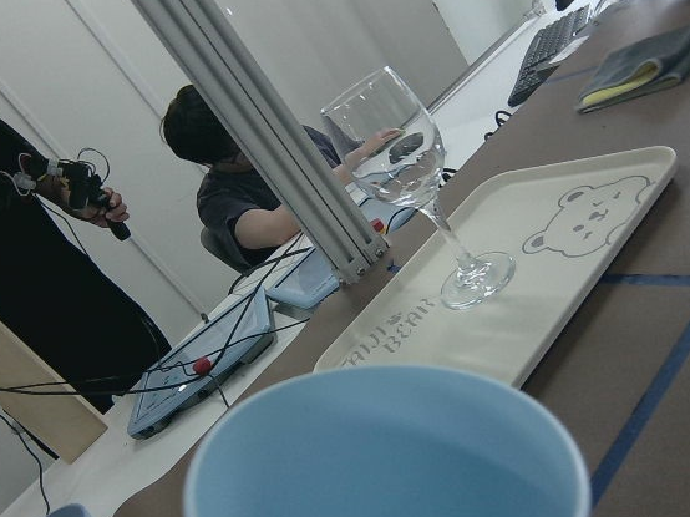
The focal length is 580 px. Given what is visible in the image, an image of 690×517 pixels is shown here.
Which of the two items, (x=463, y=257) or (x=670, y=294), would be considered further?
(x=463, y=257)

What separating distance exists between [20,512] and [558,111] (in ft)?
3.61

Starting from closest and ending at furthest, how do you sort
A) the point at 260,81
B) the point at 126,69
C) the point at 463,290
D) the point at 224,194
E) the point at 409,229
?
the point at 463,290
the point at 260,81
the point at 409,229
the point at 224,194
the point at 126,69

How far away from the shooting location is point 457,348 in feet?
1.45

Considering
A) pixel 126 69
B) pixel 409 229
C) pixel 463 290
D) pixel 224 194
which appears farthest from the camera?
pixel 126 69

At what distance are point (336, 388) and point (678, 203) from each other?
0.35 meters

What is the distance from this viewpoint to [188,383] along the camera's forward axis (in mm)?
918

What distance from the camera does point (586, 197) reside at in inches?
19.85

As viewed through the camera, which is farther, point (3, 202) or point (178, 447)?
point (3, 202)

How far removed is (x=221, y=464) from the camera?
0.16 meters

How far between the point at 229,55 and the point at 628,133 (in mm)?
393

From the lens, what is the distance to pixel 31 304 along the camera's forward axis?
3.797 ft

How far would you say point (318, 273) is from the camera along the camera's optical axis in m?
0.98

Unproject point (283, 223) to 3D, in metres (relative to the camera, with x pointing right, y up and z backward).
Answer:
(-0.145, 0.082, -1.363)

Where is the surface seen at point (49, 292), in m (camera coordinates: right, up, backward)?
(-0.614, -0.070, -1.196)

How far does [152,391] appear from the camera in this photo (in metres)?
1.01

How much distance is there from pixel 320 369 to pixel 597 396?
25.4 cm

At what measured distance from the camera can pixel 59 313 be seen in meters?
1.21

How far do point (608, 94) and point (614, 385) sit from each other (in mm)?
416

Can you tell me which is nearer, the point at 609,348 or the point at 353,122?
the point at 609,348

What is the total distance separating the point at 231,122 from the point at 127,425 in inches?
27.27

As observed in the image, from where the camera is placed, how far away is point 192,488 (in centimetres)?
14.8

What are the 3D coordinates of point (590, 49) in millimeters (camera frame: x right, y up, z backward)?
(345, 294, -821)
